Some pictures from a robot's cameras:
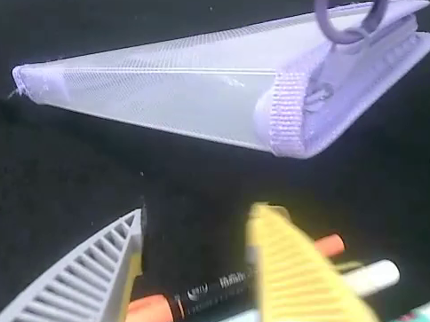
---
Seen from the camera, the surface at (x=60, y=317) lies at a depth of 7.4 cm.
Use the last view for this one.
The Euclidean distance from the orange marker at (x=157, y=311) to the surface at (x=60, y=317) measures 12.5 cm.
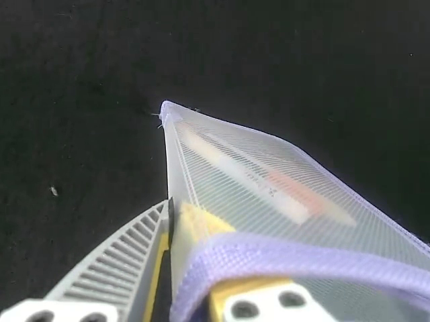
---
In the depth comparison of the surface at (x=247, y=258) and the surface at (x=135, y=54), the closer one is the surface at (x=247, y=258).
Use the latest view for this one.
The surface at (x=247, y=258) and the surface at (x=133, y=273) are 3.5 cm apart.
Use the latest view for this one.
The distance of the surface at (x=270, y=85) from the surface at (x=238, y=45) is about 4.8 cm.
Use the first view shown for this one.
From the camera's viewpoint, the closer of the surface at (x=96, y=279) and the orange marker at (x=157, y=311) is the surface at (x=96, y=279).
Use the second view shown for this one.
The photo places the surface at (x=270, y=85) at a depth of 29.0 cm.
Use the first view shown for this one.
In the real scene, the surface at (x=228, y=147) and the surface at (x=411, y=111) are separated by 14.2 cm, point to point.
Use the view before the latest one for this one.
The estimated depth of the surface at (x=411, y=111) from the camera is 31.0 cm.
